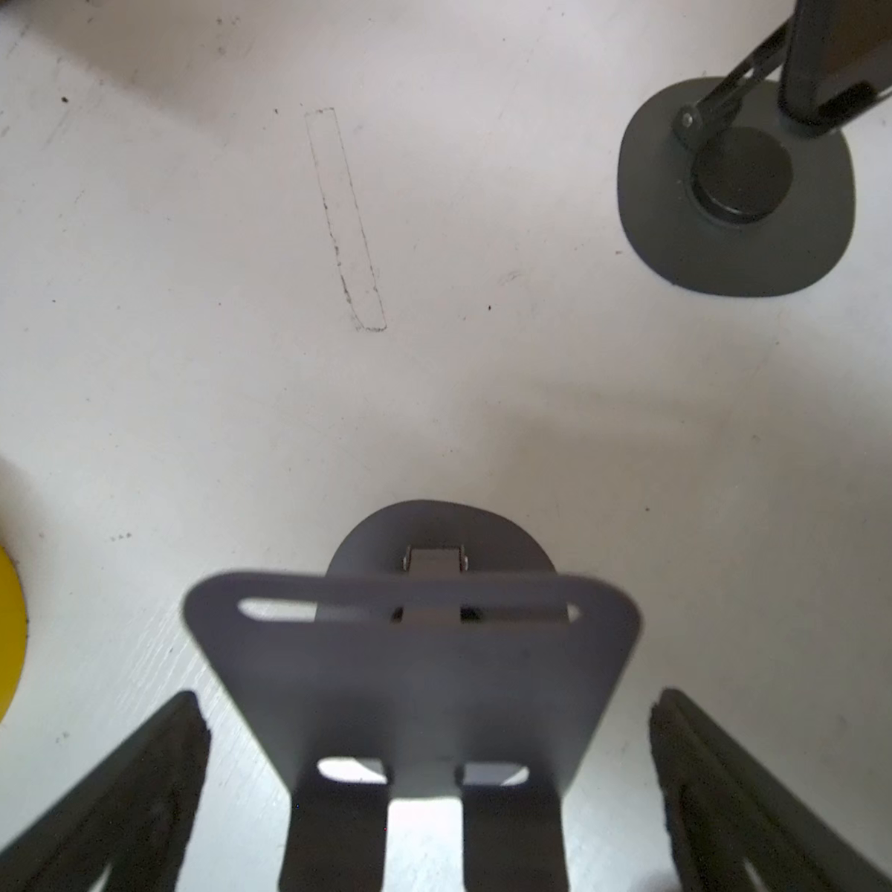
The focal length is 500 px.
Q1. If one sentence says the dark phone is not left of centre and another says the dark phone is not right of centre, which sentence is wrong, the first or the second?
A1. The second

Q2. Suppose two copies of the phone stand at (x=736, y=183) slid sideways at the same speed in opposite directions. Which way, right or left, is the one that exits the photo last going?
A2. Left

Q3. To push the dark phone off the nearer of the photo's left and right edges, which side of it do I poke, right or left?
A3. Left

